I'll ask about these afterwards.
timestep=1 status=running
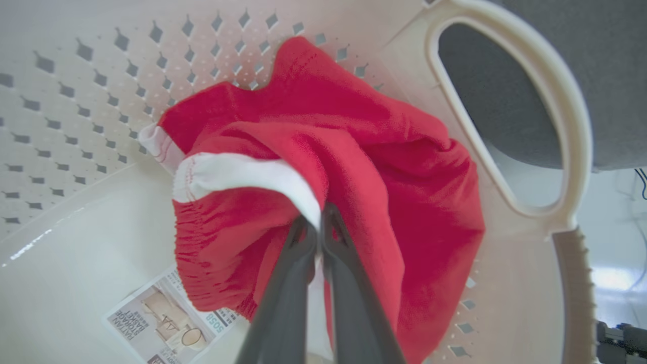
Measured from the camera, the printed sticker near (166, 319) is 7.0 in away.
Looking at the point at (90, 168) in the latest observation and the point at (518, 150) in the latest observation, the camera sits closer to the point at (90, 168) in the latest observation.
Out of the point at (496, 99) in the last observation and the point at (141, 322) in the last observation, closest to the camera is the point at (141, 322) in the last observation.
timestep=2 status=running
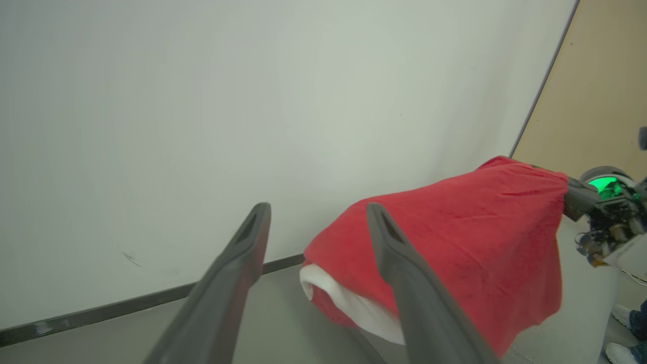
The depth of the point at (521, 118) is 60.3 in.
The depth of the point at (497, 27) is 40.9 in.
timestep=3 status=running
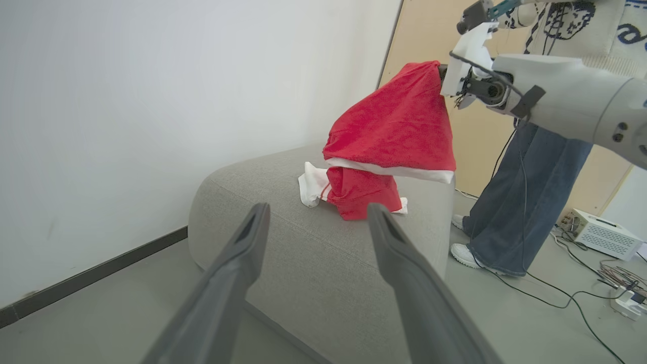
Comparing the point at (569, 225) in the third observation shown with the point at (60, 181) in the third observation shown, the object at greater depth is the point at (569, 225) in the third observation shown.
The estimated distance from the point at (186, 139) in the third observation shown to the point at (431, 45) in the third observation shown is 57.2 in.
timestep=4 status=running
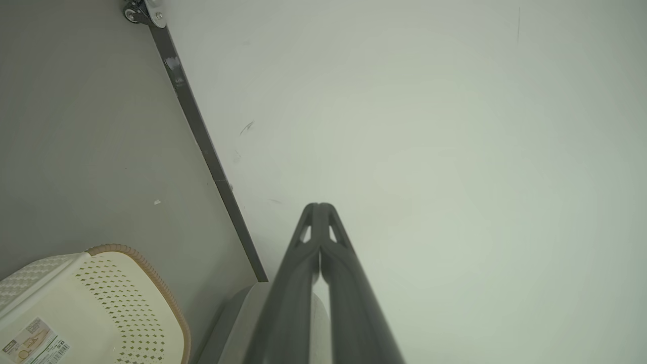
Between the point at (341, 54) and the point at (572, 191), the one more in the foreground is the point at (341, 54).
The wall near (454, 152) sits 26.9 in from the camera.
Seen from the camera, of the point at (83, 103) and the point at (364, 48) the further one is the point at (364, 48).
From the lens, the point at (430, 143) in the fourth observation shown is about 26.7 in away.
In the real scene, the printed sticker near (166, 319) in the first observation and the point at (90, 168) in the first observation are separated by 4.6 in, point to point.
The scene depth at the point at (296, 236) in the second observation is 33.2 in.
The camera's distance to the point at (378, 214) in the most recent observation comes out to 31.9 in.
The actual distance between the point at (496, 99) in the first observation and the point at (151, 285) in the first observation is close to 12.6 in.
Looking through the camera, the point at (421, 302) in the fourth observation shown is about 39.0 in away.
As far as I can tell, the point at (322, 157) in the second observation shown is 30.9 in from the camera.
